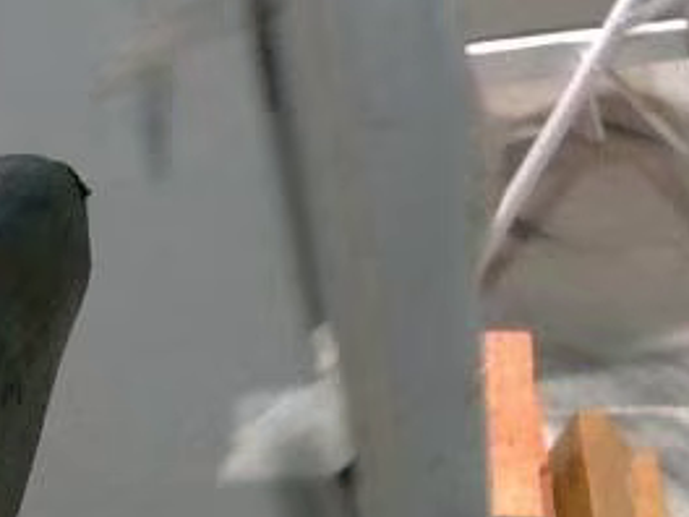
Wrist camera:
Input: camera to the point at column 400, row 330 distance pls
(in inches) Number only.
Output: 11
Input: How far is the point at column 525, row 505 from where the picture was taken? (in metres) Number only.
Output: 0.85
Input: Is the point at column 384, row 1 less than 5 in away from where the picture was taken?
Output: No
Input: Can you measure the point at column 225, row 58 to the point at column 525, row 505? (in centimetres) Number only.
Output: 68
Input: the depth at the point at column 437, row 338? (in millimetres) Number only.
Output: 289
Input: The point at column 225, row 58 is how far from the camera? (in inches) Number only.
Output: 9
